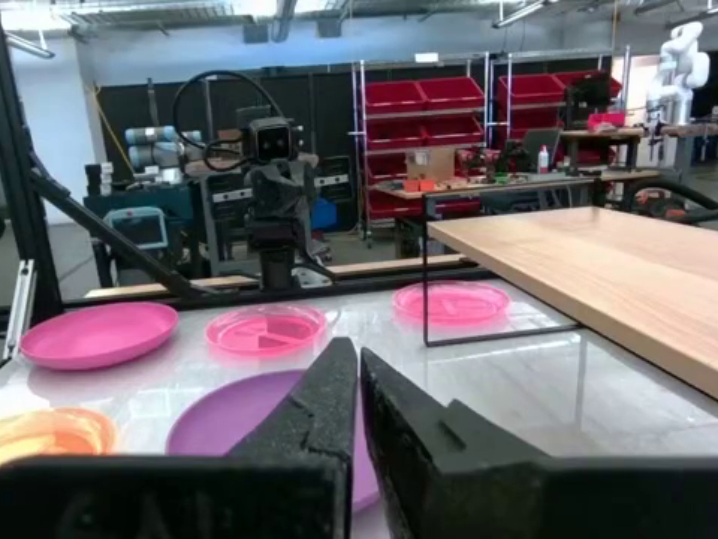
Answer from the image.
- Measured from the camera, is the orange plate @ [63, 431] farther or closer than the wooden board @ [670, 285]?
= farther
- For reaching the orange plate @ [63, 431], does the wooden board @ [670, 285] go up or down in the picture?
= down
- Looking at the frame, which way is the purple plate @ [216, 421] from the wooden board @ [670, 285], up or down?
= down
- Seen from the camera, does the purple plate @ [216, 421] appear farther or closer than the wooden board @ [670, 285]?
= farther
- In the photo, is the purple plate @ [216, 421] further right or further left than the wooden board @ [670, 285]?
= left
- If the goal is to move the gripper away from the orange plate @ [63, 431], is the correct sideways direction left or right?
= right
